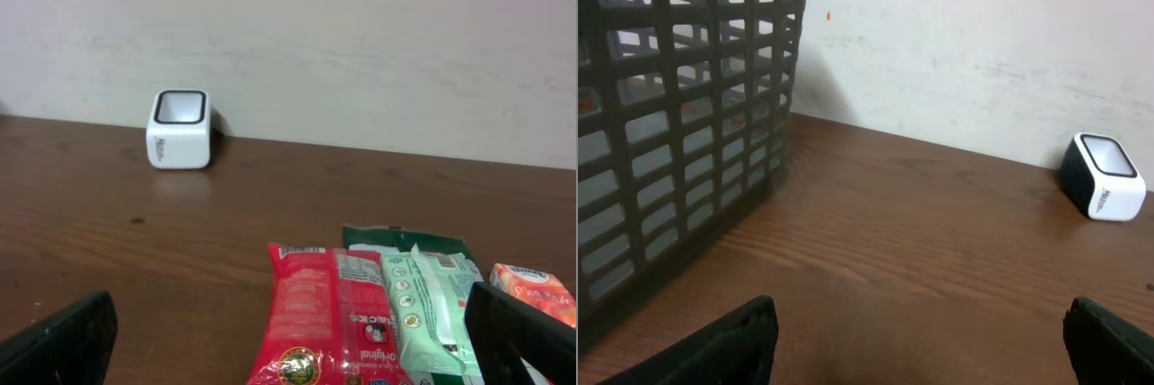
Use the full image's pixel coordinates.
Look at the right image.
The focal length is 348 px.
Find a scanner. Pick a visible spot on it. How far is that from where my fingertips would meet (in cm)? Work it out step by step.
Where the fingertips would meet: pixel (915, 315), depth ~ 9.5 cm
Scanner: pixel (1103, 177), depth ~ 47.6 cm
Ahead = object depth - fingertip depth = 47.6 - 9.5 = 38.1 cm
Right of the fingertips ~ 25.6 cm
Down from the fingertips ~ -5.5 cm
Straight-line distance = sqrt(ahead**2 + right**2 + down**2) = sqrt(38.1**2 + 25.6**2 + (-5.5)**2) = 46.2 cm
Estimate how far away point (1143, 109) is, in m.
0.56
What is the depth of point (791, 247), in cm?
33.9
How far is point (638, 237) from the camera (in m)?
0.22
